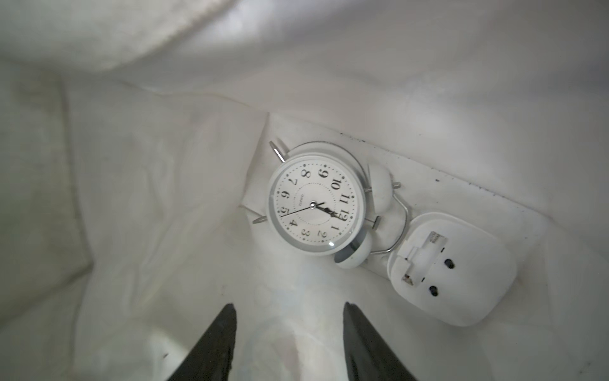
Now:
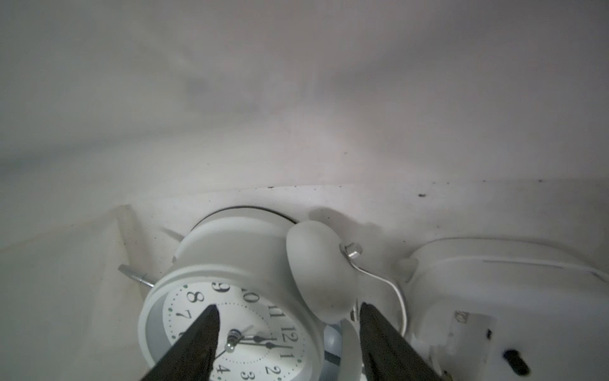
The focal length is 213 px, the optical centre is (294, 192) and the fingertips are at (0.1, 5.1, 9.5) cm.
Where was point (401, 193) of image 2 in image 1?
[427, 174]
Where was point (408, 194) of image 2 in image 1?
[430, 177]
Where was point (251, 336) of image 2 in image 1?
[323, 207]
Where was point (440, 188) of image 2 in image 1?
[448, 179]
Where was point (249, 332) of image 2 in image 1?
[322, 205]
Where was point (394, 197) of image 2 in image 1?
[423, 175]
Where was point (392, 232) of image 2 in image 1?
[412, 195]
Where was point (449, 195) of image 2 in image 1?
[450, 185]
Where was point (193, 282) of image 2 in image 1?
[310, 164]
